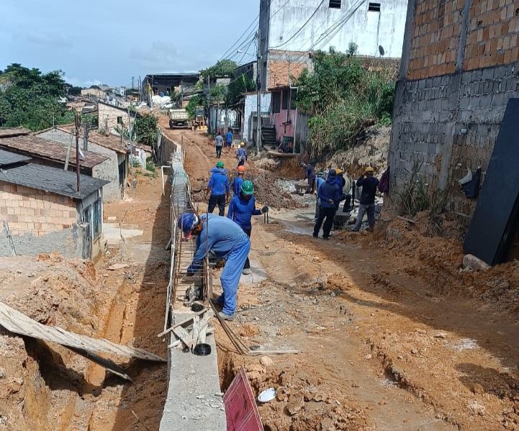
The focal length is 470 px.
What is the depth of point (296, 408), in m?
4.211
